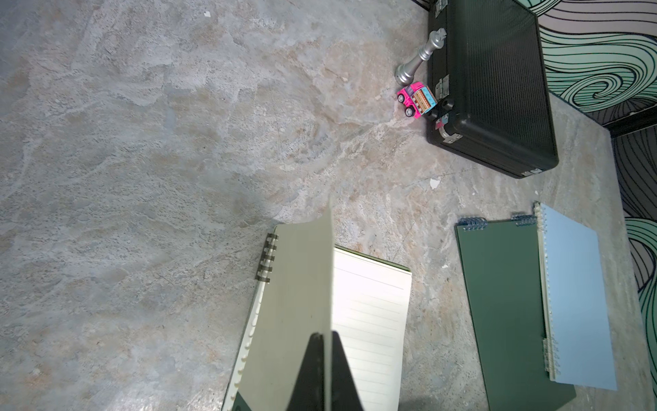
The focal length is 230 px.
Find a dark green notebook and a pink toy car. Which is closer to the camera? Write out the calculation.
Dark green notebook: pixel (498, 247), depth ≈ 35.9 cm
Pink toy car: pixel (416, 96), depth ≈ 32.3 cm
Compare the depths: 32.3 < 35.9
Closer to the camera: pink toy car
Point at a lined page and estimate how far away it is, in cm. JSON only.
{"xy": [370, 286], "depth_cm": 27.4}
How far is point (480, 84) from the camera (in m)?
0.32
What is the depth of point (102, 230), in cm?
19.8
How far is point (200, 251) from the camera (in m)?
0.22
